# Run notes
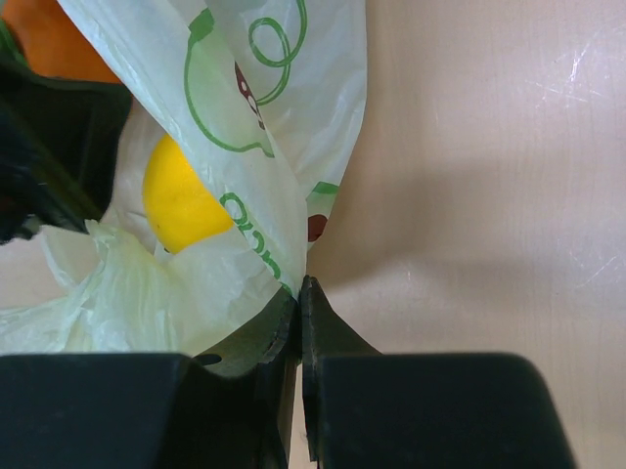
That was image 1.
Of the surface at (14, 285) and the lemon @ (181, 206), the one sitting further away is the surface at (14, 285).
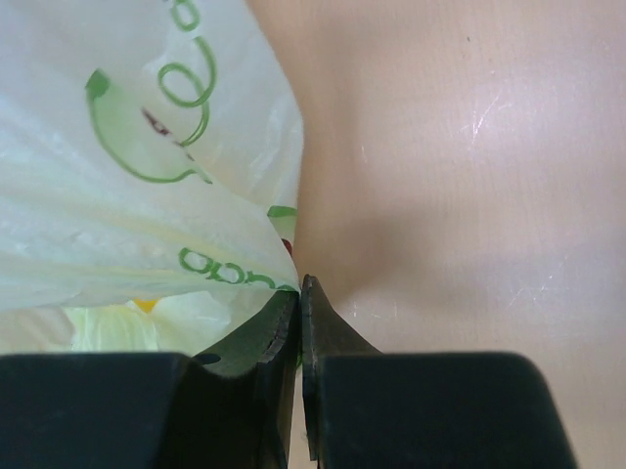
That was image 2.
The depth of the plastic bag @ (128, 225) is 159 mm.
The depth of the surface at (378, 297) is 201 mm.
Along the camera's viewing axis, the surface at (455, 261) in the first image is 177 mm out.
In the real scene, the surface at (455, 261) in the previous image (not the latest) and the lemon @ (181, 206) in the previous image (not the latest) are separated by 125 mm, point to point.
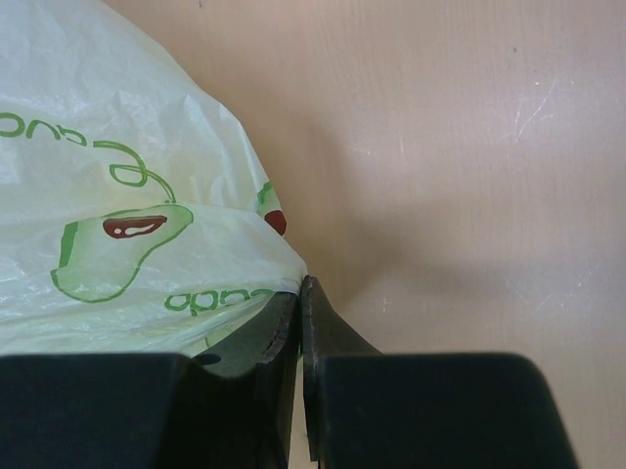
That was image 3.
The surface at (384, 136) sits 203 mm from the camera.
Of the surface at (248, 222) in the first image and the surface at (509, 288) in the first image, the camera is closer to the surface at (248, 222) in the first image.
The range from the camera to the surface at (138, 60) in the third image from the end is 103 mm.
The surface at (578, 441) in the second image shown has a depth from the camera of 179 mm.
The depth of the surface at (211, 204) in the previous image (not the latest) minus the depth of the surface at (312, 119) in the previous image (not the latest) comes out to -45 mm.
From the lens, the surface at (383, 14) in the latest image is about 196 mm away.
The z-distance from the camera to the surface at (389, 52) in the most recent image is 197 mm.
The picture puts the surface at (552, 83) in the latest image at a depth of 174 mm.
